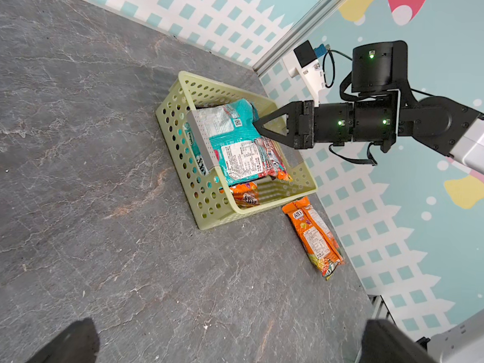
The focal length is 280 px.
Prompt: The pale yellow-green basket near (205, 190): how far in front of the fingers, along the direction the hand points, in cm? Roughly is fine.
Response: 27 cm

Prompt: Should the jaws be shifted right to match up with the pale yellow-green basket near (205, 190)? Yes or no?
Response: no

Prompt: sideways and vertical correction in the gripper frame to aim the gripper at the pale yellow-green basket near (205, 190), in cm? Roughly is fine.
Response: left 3 cm, then down 10 cm

